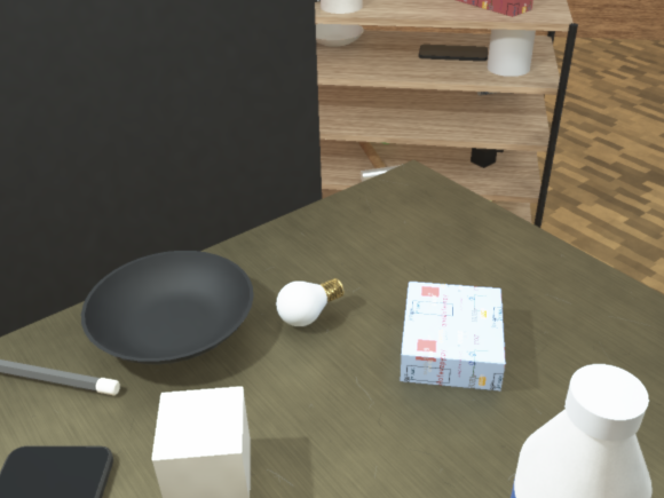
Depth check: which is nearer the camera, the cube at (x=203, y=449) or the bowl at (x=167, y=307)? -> the cube
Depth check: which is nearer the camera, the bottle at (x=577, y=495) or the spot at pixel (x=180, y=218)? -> the bottle at (x=577, y=495)
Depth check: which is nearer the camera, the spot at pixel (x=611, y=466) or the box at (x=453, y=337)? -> the spot at pixel (x=611, y=466)
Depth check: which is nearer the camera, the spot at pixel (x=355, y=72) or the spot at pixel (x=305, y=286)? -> the spot at pixel (x=305, y=286)
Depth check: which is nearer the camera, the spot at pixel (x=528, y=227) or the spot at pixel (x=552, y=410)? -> the spot at pixel (x=552, y=410)
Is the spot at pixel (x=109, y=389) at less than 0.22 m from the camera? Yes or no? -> no
